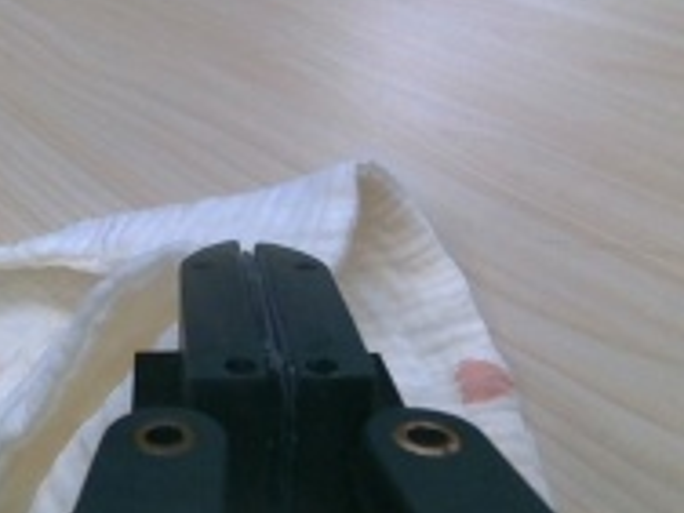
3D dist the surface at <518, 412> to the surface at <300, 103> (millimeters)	155
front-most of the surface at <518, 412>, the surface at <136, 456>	surface at <136, 456>
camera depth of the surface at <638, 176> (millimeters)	291
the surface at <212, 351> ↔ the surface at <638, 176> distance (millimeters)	235
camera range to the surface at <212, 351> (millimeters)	86
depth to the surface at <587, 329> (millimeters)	248
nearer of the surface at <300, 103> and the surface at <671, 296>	surface at <671, 296>
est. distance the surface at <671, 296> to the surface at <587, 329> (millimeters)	28
